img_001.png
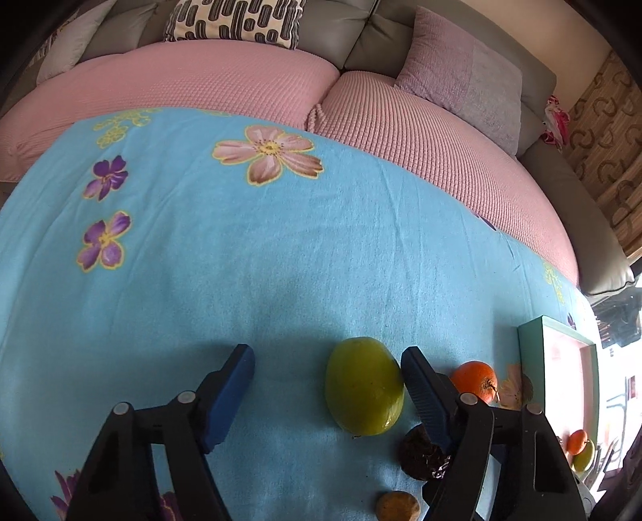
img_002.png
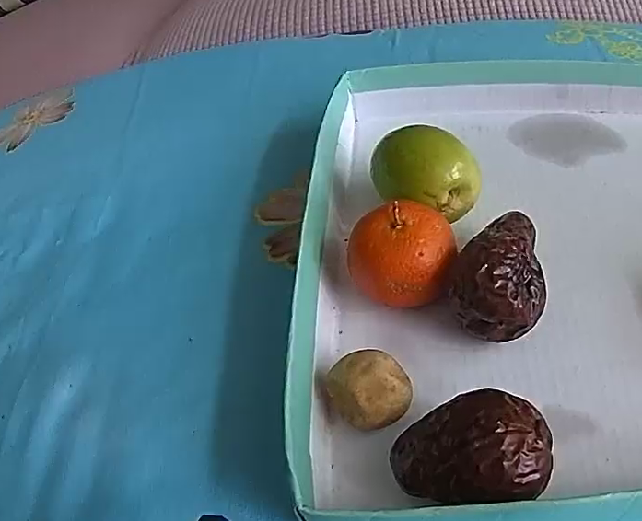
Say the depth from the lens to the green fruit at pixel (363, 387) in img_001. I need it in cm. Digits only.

9.9

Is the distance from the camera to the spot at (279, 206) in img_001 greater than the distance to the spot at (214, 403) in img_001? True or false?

true

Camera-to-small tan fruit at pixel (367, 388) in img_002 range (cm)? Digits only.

16.1

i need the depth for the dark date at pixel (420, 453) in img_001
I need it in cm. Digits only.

10.0

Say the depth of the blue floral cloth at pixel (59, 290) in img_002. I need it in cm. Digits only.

26.2

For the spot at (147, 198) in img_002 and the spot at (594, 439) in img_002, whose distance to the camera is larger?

spot at (147, 198) in img_002

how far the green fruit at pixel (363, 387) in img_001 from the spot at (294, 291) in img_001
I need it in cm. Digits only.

6.4

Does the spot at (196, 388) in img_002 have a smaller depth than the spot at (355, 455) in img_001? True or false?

false

